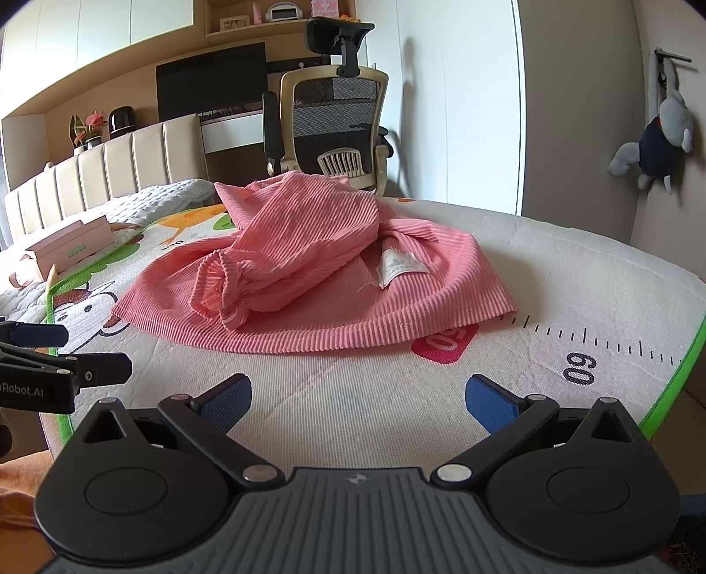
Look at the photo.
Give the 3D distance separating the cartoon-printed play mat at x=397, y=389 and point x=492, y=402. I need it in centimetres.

8.3 centimetres

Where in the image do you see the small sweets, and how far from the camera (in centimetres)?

Not visible

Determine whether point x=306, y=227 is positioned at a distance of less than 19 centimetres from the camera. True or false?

False

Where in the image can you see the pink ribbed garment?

x=309, y=283

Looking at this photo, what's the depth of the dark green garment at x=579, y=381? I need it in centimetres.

Not in this picture

